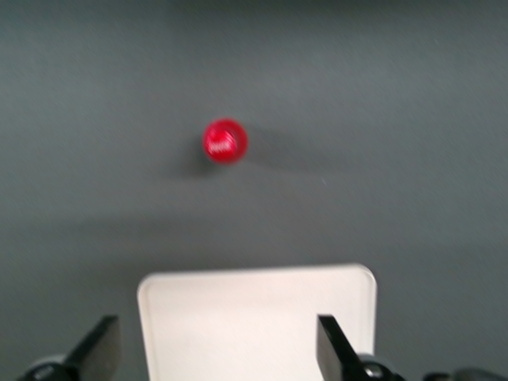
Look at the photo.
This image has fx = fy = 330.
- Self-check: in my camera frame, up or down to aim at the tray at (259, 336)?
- down
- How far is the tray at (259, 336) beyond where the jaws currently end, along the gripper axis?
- 36.9 cm
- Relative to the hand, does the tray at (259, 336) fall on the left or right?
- right
